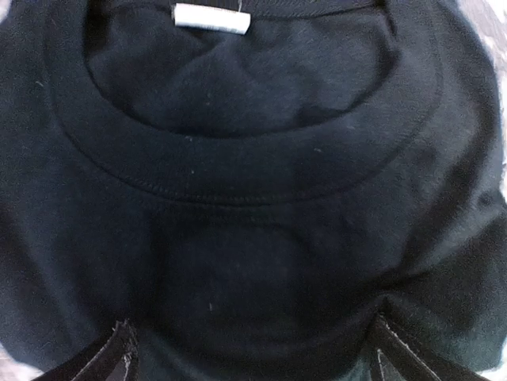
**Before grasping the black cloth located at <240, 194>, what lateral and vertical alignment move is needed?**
Left 5 millimetres and up 47 millimetres

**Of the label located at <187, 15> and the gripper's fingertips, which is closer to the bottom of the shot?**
The gripper's fingertips

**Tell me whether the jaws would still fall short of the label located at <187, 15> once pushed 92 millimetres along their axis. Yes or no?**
No

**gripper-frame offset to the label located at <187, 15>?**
Left 27 millimetres, up 115 millimetres and forward 52 millimetres

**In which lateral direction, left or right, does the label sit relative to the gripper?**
Left

